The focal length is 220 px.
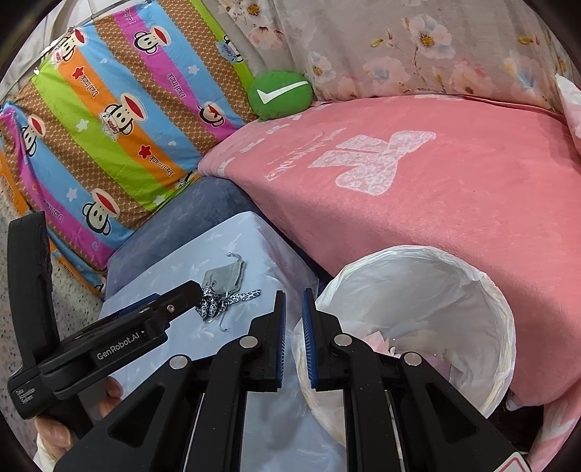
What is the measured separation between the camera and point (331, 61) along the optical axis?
0.752m

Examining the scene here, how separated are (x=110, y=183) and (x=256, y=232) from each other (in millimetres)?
846

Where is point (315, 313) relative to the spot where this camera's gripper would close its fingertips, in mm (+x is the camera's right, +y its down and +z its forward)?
(9, -5, -30)

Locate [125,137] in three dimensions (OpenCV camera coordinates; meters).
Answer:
(-0.748, -0.480, 0.721)

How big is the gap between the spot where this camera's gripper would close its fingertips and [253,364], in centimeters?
5.9

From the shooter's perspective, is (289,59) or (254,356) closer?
(254,356)

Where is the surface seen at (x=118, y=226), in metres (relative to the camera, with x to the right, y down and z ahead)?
(-0.842, -0.089, 0.848)

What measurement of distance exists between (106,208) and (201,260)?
0.760 metres

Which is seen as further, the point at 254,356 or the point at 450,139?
the point at 450,139

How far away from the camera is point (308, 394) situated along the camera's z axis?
192mm

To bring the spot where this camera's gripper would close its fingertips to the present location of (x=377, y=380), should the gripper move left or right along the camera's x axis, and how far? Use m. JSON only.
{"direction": "right", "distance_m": 0.026}

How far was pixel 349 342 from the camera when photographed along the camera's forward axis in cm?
7.7

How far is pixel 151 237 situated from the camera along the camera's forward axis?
30.83 inches

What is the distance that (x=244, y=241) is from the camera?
0.464m

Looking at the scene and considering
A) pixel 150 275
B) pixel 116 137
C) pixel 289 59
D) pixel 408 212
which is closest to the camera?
pixel 408 212

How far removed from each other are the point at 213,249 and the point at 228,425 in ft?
1.558

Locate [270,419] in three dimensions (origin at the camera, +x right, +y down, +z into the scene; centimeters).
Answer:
(-2.4, 19.6, 19.5)

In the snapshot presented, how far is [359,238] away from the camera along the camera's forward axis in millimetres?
359

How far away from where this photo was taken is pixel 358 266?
0.284 meters

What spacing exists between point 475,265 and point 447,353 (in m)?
0.183

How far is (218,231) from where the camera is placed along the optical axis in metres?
0.546

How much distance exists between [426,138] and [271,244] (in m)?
0.418

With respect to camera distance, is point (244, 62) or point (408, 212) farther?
point (244, 62)

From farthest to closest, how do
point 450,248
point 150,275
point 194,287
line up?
point 150,275 → point 450,248 → point 194,287

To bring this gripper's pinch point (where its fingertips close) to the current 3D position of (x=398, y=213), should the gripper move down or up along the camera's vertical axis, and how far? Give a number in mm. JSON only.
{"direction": "up", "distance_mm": 80}

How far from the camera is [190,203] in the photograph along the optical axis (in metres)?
0.851

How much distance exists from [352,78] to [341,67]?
0.075 meters
